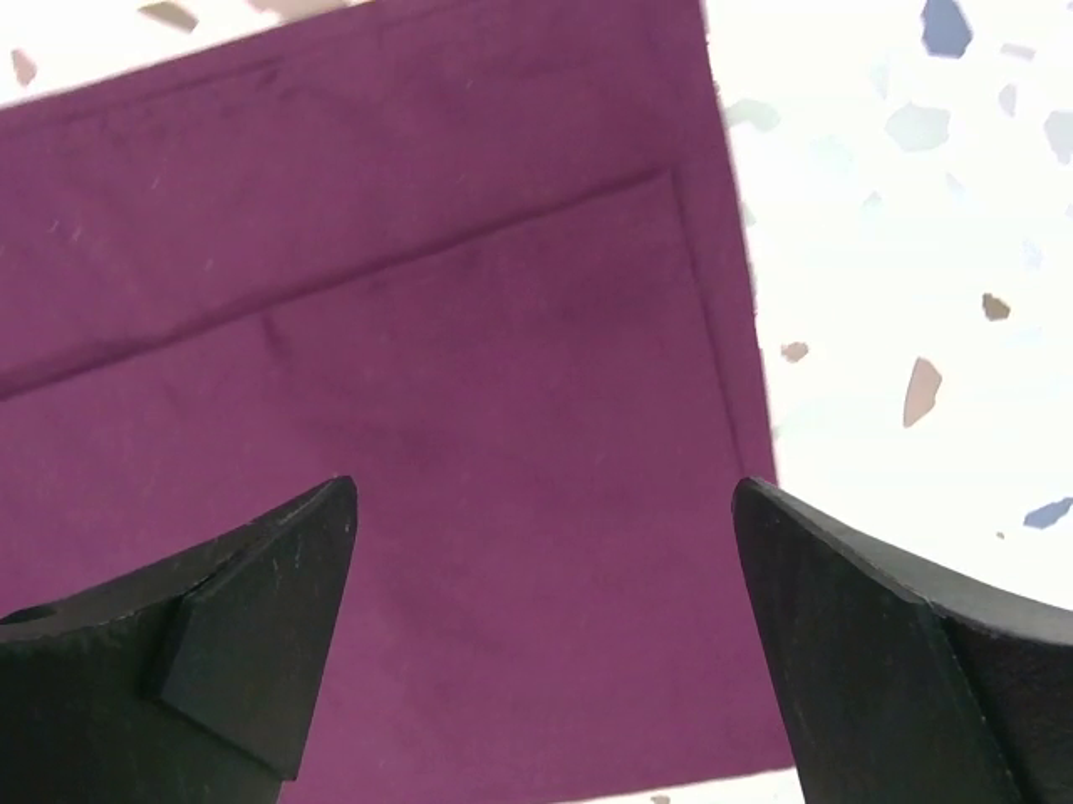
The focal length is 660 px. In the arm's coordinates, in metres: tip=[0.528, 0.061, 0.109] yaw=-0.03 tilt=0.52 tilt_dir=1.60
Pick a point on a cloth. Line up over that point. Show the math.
Cloth: at (411, 247)
Where the gripper would land: (555, 374)
Error right in the picture ≈ -0.047 m
Error up in the picture ≈ 0.045 m
Picture right, in the arm's axes = (cos(yaw), sin(yaw)) = (cos(-0.03), sin(-0.03)) = (1.000, -0.030)
Picture up, in the arm's axes = (-sin(yaw), cos(yaw)) = (0.030, 1.000)
Move = error right * picture right + error up * picture up = -0.047 * (1.000, -0.030) + 0.045 * (0.030, 1.000) = (-0.046, 0.046) m
New position = tip + move = (0.528, 0.061) + (-0.046, 0.046) = (0.482, 0.107) m
Distance to move = sqrt((-0.046)^2 + 0.046^2) = 0.065 m
Lined up before the move (within 0.02 m)? 0.065 >= 0.02, so no
